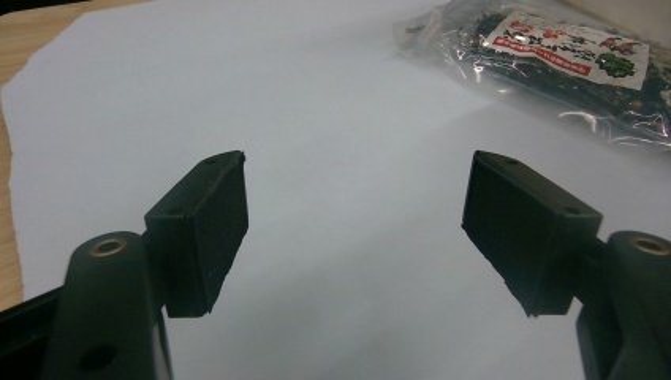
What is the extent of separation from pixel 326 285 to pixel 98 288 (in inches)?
4.70

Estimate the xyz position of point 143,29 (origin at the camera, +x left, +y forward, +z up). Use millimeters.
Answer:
(180, 319, 151)

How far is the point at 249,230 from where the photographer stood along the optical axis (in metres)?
0.189

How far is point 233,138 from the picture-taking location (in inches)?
9.22

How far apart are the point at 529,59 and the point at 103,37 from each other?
0.371 meters

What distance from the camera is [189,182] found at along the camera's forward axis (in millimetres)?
88

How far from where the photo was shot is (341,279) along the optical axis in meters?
0.174

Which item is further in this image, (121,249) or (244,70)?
(244,70)

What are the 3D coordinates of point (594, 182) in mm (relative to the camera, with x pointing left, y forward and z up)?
(-172, 227, 5)

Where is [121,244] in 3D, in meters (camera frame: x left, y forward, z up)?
(0.047, 0.074, -0.012)

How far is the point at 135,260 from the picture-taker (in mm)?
69

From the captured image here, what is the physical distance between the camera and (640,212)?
0.699ft

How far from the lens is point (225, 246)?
9.1cm

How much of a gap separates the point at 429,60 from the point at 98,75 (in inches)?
10.86

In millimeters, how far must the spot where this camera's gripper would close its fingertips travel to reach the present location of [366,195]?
102

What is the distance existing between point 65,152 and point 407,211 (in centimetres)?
21.8

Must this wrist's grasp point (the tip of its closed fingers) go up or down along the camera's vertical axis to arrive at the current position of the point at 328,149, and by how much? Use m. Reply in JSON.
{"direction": "up", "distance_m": 0.023}

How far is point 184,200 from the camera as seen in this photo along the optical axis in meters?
0.079

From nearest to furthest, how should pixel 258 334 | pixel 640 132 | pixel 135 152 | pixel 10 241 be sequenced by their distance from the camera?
pixel 258 334, pixel 10 241, pixel 135 152, pixel 640 132

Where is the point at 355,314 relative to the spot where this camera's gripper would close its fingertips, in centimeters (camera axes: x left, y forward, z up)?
(-0.5, 5.5, -6.3)

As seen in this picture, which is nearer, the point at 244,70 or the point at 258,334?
the point at 258,334

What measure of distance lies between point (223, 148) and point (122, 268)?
0.170 metres

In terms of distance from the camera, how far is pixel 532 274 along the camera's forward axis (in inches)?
3.23

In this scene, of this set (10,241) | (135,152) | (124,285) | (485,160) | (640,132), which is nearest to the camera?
(124,285)

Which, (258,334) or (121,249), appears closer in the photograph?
(121,249)

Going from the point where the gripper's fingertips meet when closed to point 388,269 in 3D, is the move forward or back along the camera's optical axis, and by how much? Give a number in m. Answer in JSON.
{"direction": "forward", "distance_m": 0.071}

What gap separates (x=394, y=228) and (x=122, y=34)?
1.006 ft
